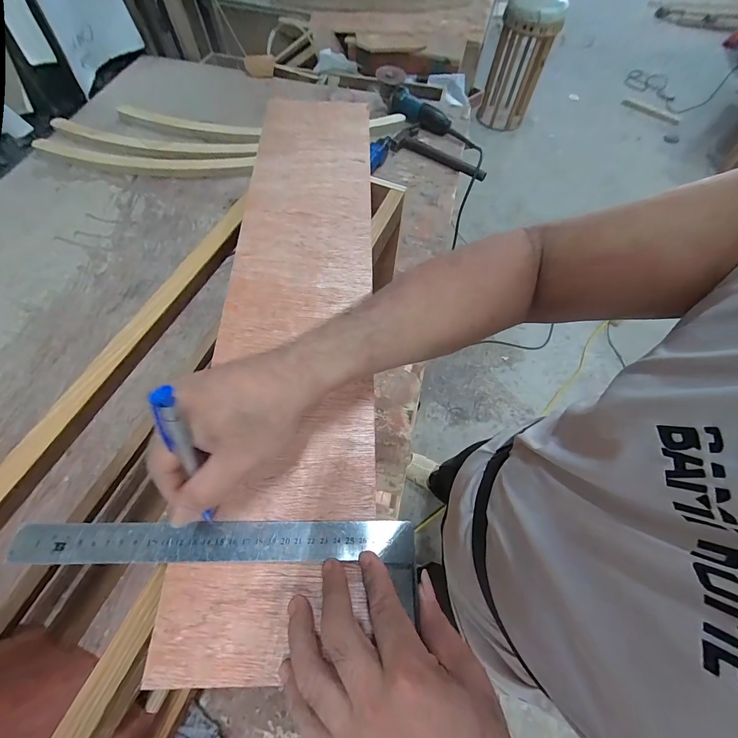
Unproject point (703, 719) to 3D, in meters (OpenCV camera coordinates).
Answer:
(0.143, 0.149, 0.147)

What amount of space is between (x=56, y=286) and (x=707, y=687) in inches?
41.92

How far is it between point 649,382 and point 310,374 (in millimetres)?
210

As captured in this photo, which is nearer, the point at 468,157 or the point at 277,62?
the point at 468,157

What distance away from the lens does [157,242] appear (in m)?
0.824

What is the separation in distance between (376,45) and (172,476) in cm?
164.5

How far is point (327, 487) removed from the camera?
11.41 inches

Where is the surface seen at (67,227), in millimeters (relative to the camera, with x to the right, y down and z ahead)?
(-727, -342, 830)

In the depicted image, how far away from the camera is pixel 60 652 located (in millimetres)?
461

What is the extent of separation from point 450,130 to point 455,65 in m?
0.633

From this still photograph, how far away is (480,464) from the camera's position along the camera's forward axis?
0.404m

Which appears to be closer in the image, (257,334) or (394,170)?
(257,334)

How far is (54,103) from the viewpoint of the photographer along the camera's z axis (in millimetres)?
1047

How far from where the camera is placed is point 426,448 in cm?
137.6

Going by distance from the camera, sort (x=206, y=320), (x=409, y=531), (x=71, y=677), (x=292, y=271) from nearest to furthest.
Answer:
(x=409, y=531) < (x=292, y=271) < (x=71, y=677) < (x=206, y=320)

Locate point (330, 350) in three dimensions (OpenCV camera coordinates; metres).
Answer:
(-0.026, -0.012, 0.235)

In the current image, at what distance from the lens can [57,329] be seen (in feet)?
2.307

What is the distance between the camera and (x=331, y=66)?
3.843 ft

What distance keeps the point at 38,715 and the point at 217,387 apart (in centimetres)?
45.7

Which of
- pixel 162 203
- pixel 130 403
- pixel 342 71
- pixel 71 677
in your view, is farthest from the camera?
pixel 342 71

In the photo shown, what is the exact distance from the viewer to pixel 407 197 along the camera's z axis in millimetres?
929

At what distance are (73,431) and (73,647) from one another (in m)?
0.363

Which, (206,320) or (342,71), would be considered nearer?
(206,320)
